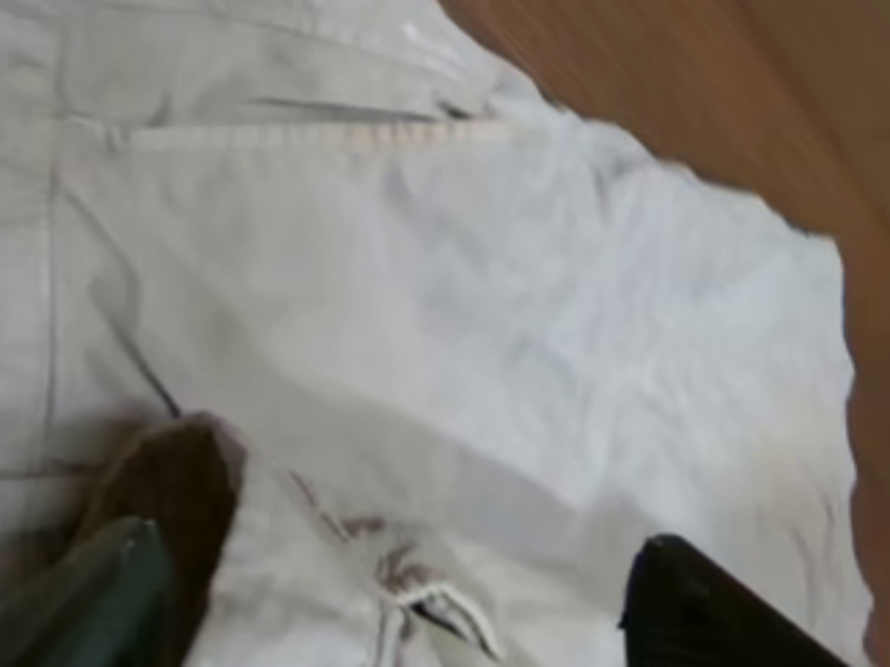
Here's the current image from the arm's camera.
finger-to-beige cloth at pixel column 245, row 207 gap	0.180 meters.
